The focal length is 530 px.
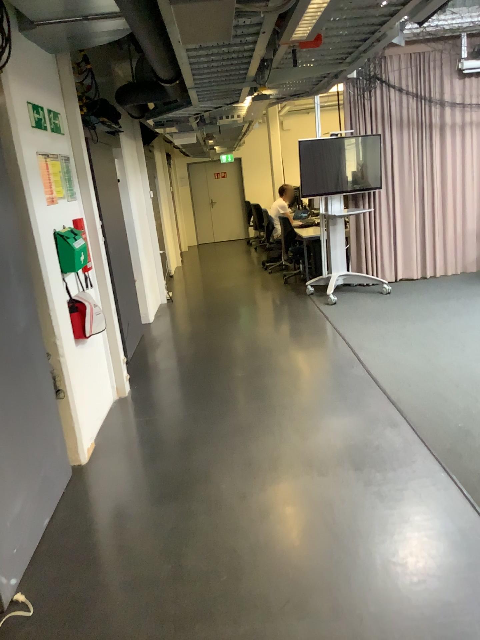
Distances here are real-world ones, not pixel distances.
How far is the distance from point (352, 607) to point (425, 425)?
1.49 metres

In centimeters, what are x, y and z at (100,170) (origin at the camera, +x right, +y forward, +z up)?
(-119, 453, 122)

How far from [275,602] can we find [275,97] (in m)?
3.29

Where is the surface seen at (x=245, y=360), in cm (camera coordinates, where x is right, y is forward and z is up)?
(5, 472, -42)

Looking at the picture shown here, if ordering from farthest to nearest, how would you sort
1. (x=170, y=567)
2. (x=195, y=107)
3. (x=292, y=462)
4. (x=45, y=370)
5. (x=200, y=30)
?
(x=195, y=107)
(x=292, y=462)
(x=45, y=370)
(x=170, y=567)
(x=200, y=30)

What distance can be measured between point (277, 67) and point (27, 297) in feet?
5.87

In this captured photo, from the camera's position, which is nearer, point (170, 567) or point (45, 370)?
point (170, 567)

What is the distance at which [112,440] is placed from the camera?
3467 millimetres

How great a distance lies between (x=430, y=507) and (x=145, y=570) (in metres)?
1.32

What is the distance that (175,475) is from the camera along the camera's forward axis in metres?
2.97

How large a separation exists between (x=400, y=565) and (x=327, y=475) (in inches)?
28.2

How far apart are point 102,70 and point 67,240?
136cm

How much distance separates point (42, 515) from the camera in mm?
2605

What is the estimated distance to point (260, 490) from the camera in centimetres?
273

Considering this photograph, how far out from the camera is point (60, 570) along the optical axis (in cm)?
232

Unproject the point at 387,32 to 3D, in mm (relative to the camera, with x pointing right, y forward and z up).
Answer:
(726, 2588, 1369)

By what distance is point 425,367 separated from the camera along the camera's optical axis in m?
4.07

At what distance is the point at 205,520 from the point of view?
2.54 m

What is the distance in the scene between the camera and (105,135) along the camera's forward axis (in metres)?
4.71

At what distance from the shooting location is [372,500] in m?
2.56

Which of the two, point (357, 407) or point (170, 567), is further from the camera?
point (357, 407)

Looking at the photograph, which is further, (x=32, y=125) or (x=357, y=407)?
(x=357, y=407)

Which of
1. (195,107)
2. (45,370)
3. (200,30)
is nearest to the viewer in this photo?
(200,30)
